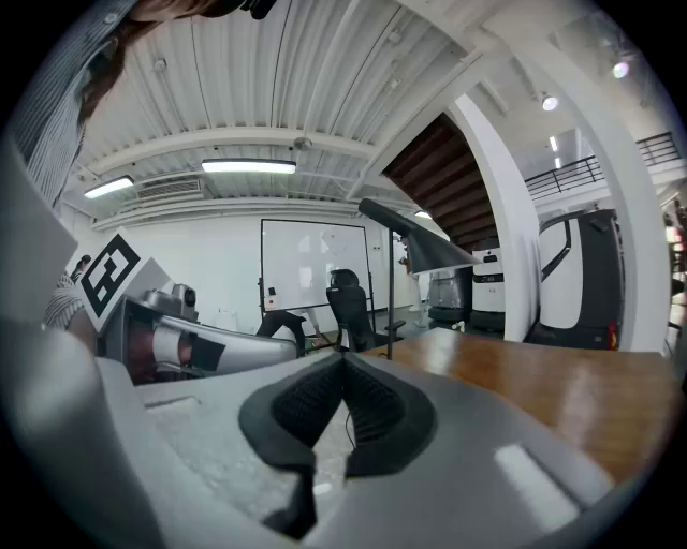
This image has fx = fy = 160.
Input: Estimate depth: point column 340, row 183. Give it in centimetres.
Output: 272.7 centimetres
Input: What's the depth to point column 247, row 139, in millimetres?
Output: 1350 millimetres
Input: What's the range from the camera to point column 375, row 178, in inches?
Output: 93.1 inches
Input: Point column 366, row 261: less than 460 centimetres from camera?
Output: yep
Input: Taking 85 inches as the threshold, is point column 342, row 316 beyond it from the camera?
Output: nope
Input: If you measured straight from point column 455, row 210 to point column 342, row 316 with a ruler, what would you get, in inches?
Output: 102.4 inches
